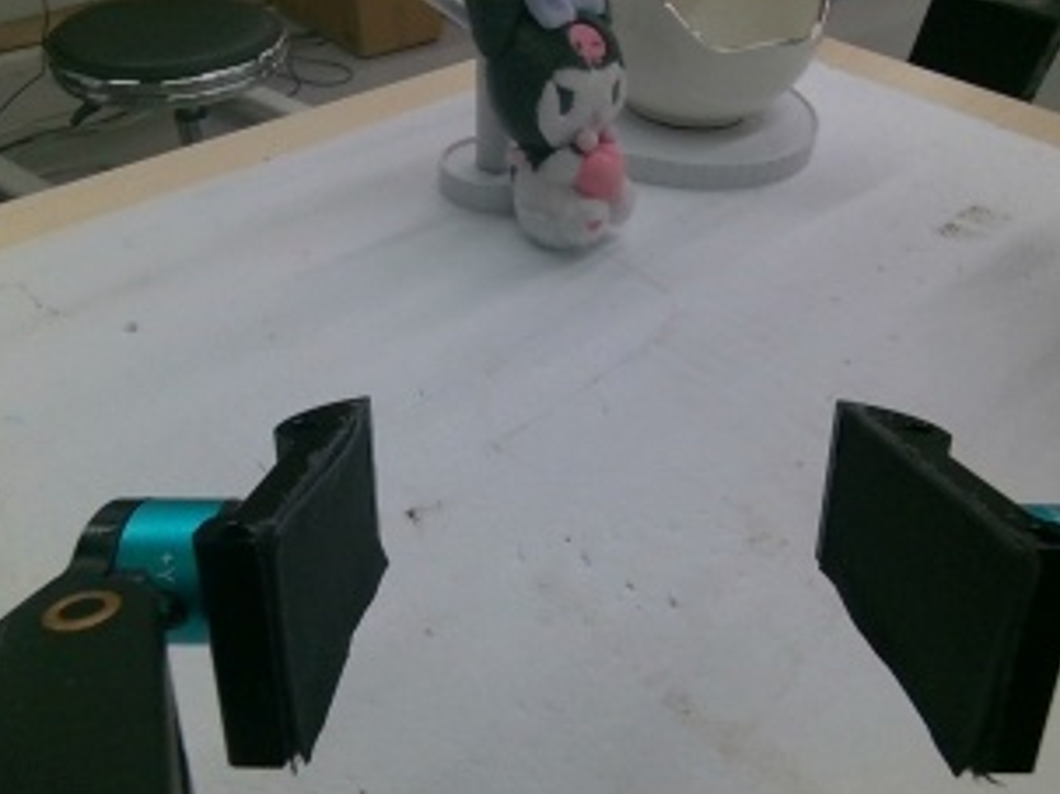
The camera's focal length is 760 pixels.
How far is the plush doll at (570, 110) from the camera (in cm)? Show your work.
True size ~ 5.4 cm
Edges: (506, 126), (625, 98)
Apparent size = sqrt((625 - 506)**2 + (126 - 98)**2) = 122 px
Distance from the camera = focal length * true size / apparent size = 760 * 5.4 / 122 = 33.6 cm
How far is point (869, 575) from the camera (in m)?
0.095
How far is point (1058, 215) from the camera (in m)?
0.423
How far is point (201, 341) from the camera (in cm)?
30.8
